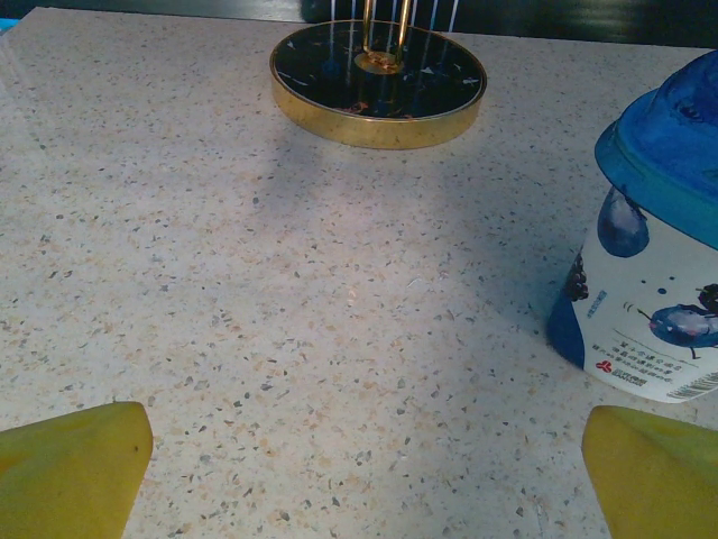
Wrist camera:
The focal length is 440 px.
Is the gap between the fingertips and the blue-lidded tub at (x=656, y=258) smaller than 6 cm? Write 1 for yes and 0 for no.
0
